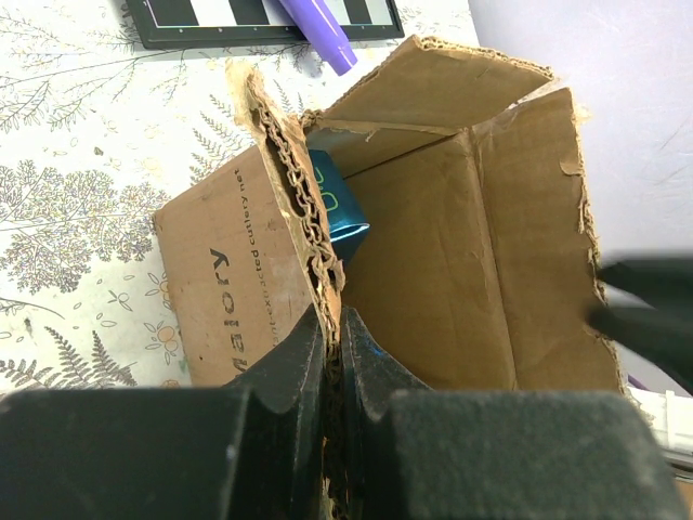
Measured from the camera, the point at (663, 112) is 559 mm away.
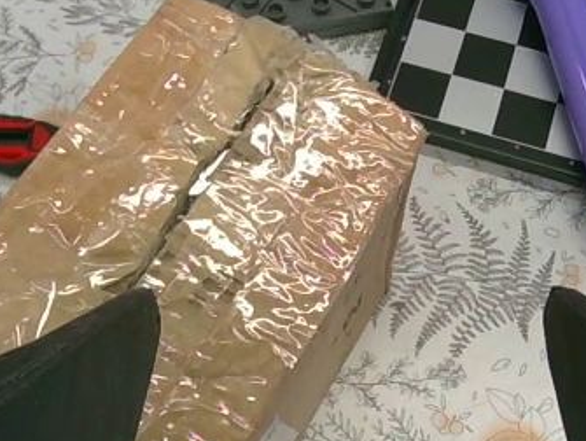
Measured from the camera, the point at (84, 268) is 216 mm away.
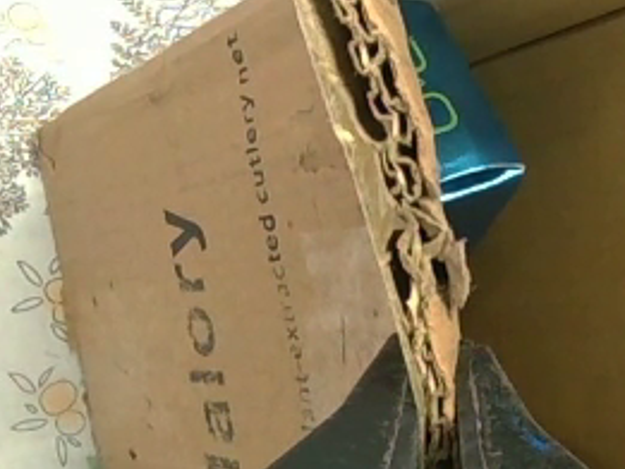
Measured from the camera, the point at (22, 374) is 331 mm away.
